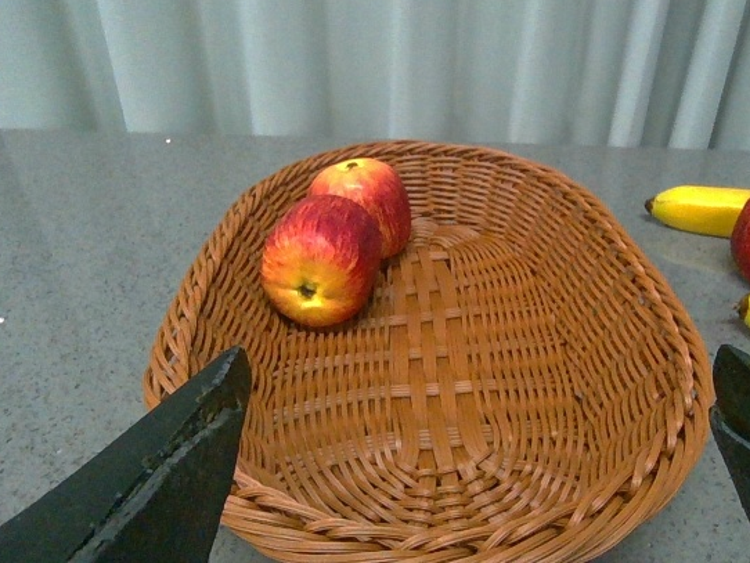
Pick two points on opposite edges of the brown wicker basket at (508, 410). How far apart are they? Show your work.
Physical size ≈ 23.3 cm
Edge pixels: (151, 353), (703, 349)
Apparent size = √((703 - 151)² + (353 - 349)²) = 552 px
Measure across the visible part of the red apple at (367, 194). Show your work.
Physical size ≈ 6.8 cm
Edge pixels: (333, 164), (410, 231)
Apparent size = √((410 - 333)² + (231 - 164)²) = 102 px
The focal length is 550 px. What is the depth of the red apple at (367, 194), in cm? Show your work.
Distance from the camera = focal length × physical size / apparent size = 550 × 6.8 / 102 = 36.7 cm
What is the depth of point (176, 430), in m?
0.076
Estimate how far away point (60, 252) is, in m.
0.415
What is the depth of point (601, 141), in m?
0.671
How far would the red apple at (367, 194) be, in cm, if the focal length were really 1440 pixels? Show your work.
Distance from the camera = focal length × physical size / apparent size = 1440 × 6.8 / 102 = 96.0 cm
